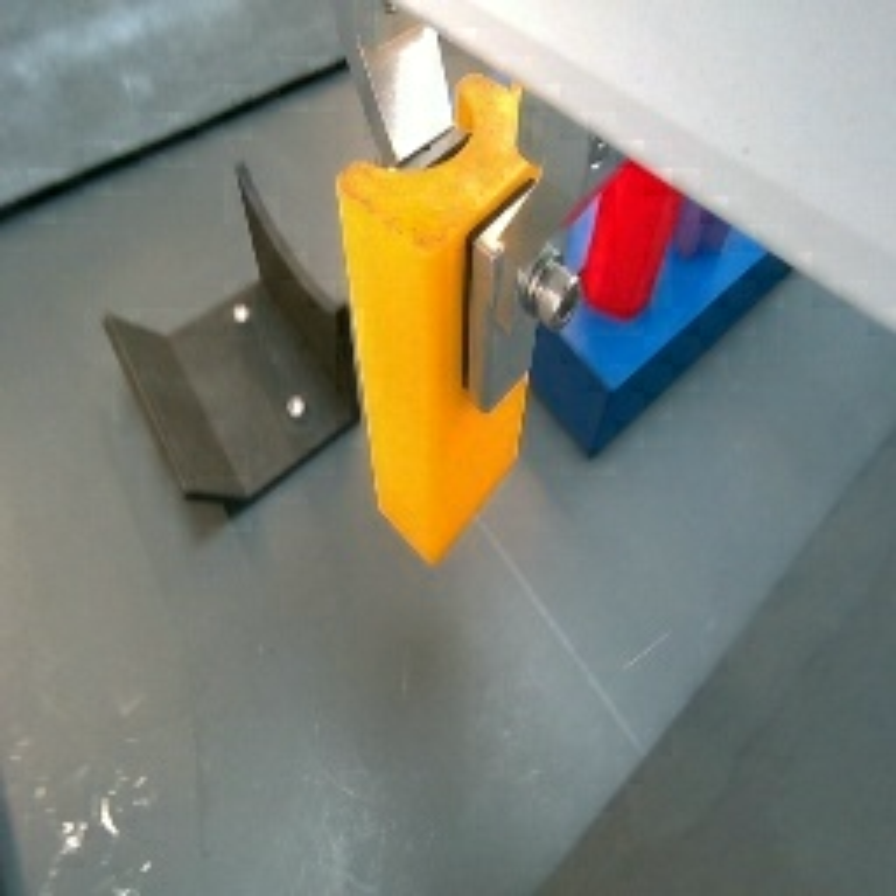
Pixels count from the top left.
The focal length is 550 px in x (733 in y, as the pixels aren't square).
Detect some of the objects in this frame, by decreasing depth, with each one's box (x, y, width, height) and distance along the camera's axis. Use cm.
- black metal bracket: [105, 164, 255, 340]; 34.4 cm
- blue block: [532, 231, 256, 224]; 29.9 cm
- red plastic block: [581, 161, 98, 157]; 27.6 cm

